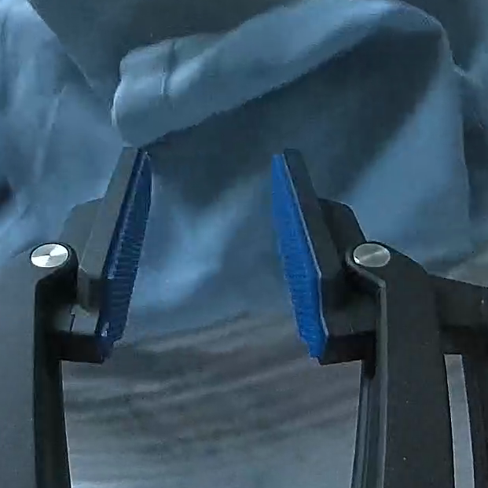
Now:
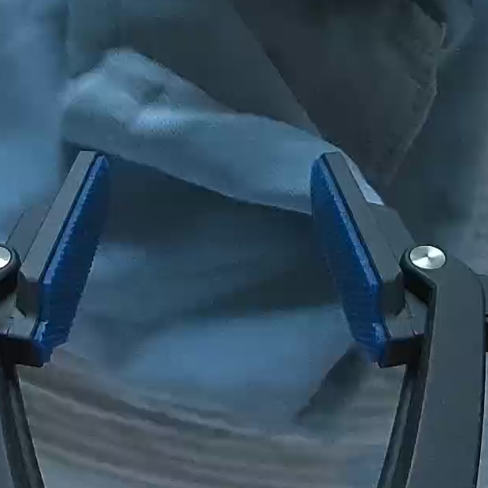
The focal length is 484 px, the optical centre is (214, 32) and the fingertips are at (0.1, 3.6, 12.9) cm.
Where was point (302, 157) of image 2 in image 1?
[305, 16]
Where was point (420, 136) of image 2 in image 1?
out of view
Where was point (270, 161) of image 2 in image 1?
[286, 34]
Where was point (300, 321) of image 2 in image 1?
[410, 132]
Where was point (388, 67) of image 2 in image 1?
out of view
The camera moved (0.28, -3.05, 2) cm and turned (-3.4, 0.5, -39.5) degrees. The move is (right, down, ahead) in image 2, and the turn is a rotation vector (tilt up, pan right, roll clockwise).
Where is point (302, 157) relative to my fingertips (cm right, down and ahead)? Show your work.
Match in image 1: (305, 16)
Lens distortion: small
Corrected for the turn = (305, 16) rotated by (3.4, -0.5, 39.5) degrees = (300, 50)
Shift in y = 50 - 157 = -107 px
Pixels from centre = 50 - 32 = 18 px
Depth = (focal length * move down - pixels from centre * move ahead) / shift = (484 * (-3.05) - 18 * 2) / (-107) = (-1476.2 - 36) / (-107) = -1512.2 / (-107) = 14.1 cm
Right of the camera ~ 2.7 cm
Down from the camera ~ 3.8 cm
From the fingertips = (right, down, depth) - fingertips = (2.7, 3.8, 14.1) - (0.1, 3.6, 12.9) = (2.6, 0.2, 1.2) cm
Between the fingers? maybe
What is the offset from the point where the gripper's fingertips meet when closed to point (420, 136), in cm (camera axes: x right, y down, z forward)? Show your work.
Match in image 1: out of view, so can't triangulate
Estimated depth ~ 18.0 cm
Right of the camera ~ 8.3 cm
Down from the camera ~ 4.2 cm
From the fingertips = (right, down, depth) - fingertips = (8.3, 4.2, 18.0) - (0.1, 3.6, 12.9) = (8.2, 0.6, 5.1) cm
Between the fingers? no
